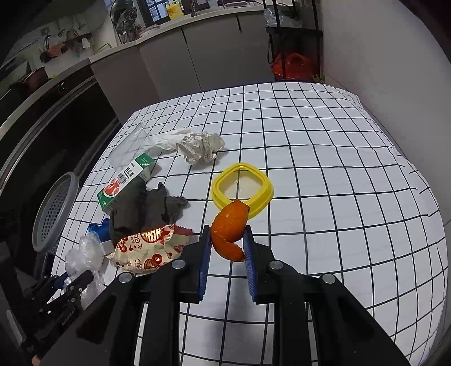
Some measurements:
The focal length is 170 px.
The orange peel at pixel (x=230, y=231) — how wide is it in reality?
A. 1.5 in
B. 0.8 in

B

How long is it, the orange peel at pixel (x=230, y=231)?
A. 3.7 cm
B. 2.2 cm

A

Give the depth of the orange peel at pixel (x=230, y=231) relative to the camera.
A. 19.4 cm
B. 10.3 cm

B

